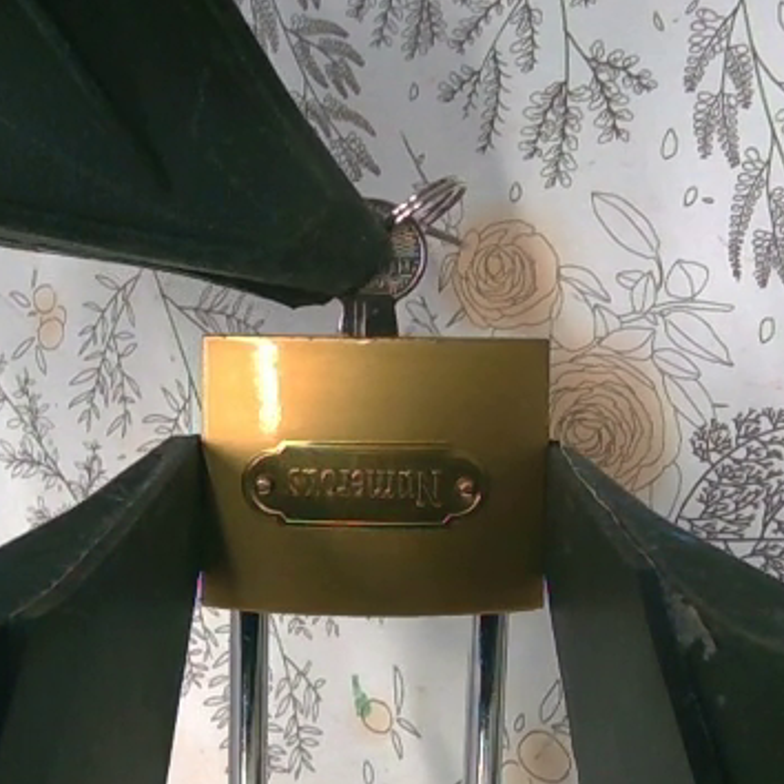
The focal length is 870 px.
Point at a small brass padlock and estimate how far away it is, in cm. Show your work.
Position in the image: (373, 461)
Opposite edges: (375, 339), (375, 614)
Apparent span = 614 - 339 = 275 px
True span ~ 4.4 cm
Depth = focal length * true span / apparent span = 870 * 4.4 / 275 = 13.9 cm
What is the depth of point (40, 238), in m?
0.120
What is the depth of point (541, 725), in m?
0.204
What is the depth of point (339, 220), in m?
0.135
